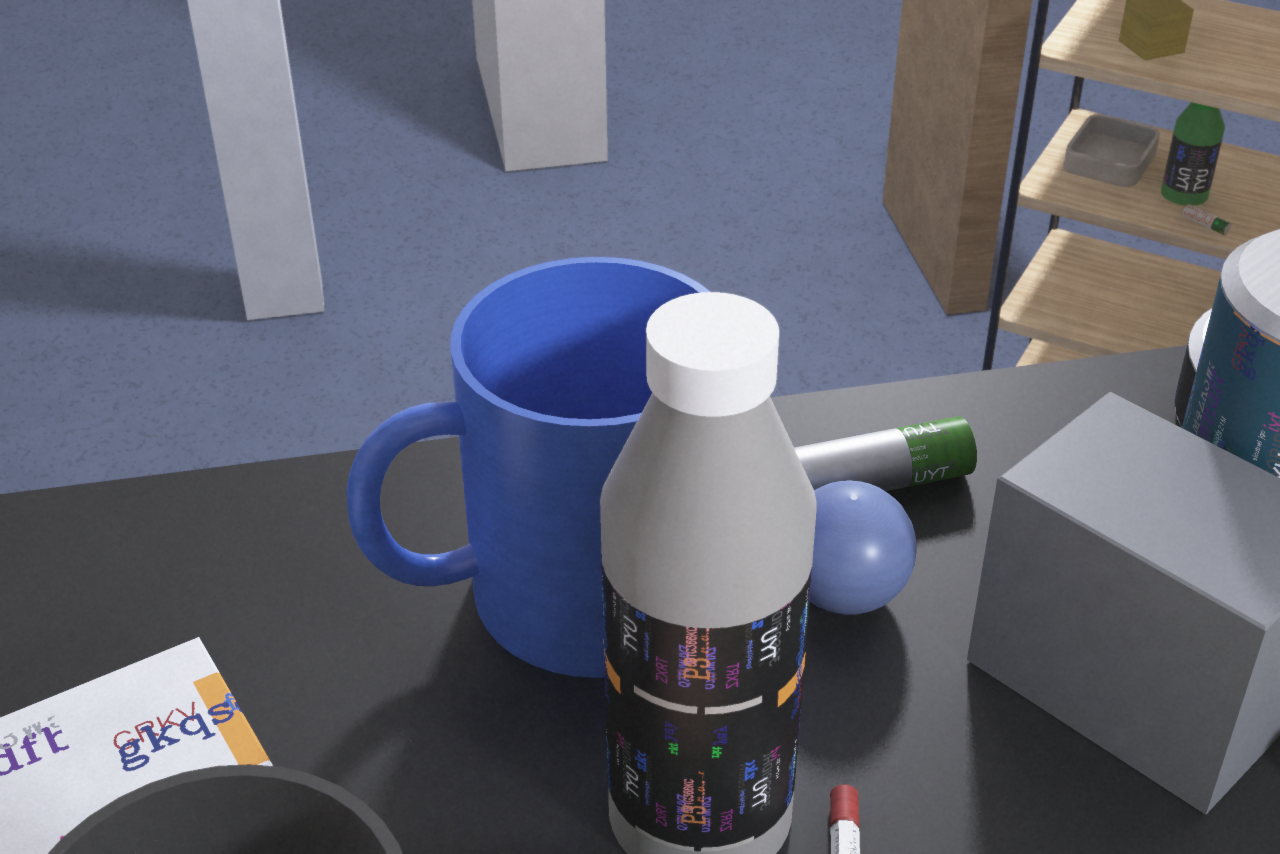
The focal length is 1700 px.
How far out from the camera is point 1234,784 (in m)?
0.498

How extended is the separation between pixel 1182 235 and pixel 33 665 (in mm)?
1474

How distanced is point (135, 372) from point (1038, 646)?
1830 millimetres

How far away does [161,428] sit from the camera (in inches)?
81.88

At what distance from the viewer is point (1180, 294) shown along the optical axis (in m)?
1.977

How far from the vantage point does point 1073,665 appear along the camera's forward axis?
501mm

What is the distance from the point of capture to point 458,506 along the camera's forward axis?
0.595 metres

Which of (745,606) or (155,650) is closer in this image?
(745,606)

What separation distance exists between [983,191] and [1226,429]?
168.2cm

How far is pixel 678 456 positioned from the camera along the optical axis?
39.0cm

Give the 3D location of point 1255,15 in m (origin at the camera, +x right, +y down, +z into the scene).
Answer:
(0.651, -0.435, 1.800)

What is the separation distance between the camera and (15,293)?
90.76 inches

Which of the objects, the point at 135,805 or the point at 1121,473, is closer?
the point at 135,805

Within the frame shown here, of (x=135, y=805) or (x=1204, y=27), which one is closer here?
(x=135, y=805)

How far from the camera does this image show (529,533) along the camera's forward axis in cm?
50.0

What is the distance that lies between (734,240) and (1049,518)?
1937 mm

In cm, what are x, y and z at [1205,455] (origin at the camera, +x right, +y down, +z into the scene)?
(16.4, 0.8, 49.4)
